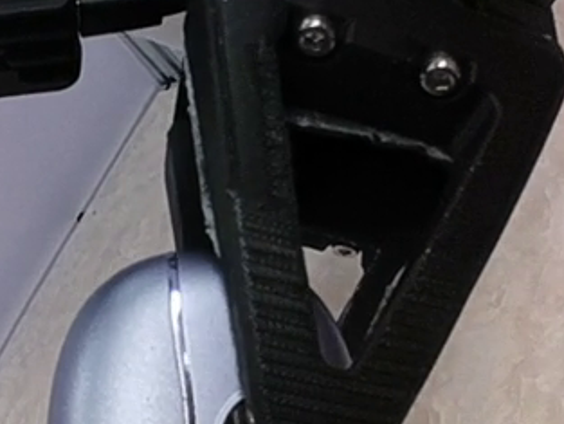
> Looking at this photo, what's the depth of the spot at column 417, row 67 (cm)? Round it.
Approximately 9 centimetres
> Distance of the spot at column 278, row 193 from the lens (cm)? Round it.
Approximately 9 centimetres
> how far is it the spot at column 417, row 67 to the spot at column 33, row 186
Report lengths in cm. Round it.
Approximately 70 centimetres
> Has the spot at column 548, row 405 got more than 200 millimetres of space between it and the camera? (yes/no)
Yes
